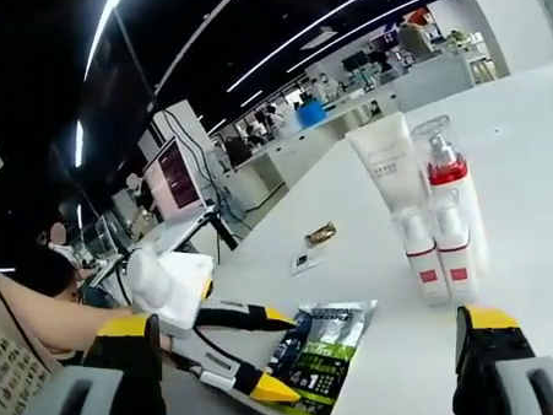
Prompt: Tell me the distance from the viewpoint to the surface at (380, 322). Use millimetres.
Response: 249 millimetres

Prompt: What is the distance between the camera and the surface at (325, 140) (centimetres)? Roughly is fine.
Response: 280 centimetres

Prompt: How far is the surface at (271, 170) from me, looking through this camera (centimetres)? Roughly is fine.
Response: 396 centimetres

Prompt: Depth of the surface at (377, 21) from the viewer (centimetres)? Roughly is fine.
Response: 409 centimetres

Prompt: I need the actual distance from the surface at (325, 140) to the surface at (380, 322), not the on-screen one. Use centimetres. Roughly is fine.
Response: 274 centimetres

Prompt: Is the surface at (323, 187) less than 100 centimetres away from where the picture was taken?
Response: Yes

